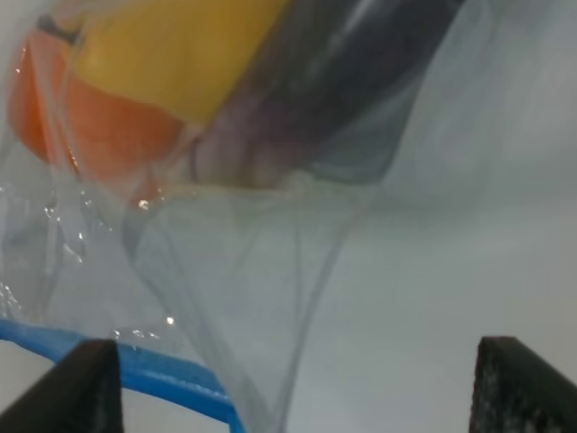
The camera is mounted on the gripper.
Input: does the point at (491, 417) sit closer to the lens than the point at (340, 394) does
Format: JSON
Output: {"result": true}
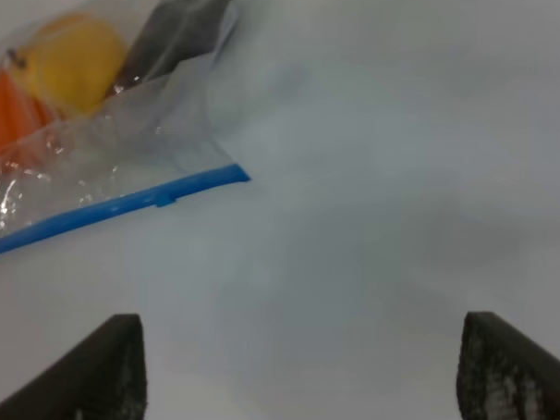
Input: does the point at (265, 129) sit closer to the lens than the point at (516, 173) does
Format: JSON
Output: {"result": false}
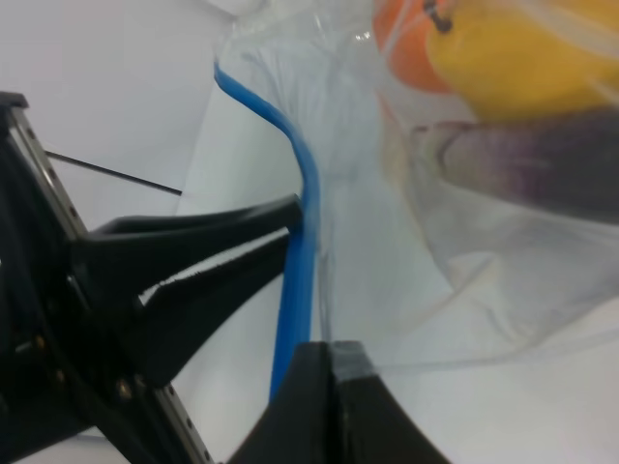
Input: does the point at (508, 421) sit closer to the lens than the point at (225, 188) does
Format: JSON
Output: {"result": true}
